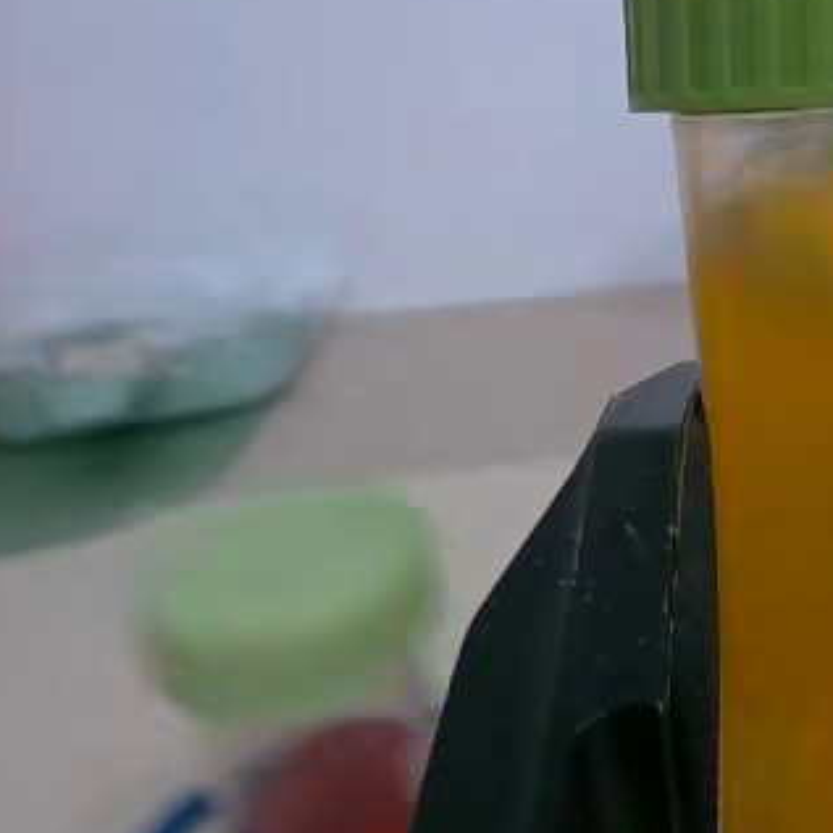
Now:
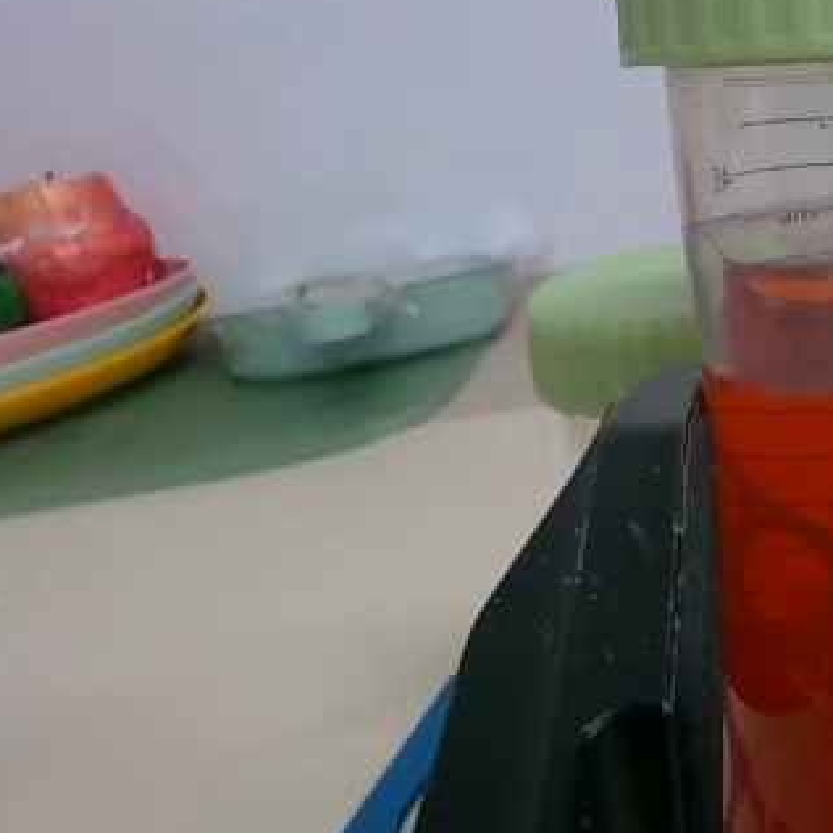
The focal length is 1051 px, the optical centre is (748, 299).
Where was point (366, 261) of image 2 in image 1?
[146, 304]
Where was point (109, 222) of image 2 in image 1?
out of view
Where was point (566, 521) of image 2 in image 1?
on the gripper
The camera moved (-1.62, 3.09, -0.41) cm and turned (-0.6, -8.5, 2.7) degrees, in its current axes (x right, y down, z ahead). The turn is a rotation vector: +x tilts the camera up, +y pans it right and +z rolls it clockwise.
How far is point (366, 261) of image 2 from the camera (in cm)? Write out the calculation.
Same point in image 1: (146, 304)
Lens distortion: too large to triangulate
Estimated depth: about 59.6 cm
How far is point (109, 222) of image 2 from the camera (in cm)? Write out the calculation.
Same point in image 1: out of view, so can't triangulate
Estimated depth: about 53.1 cm
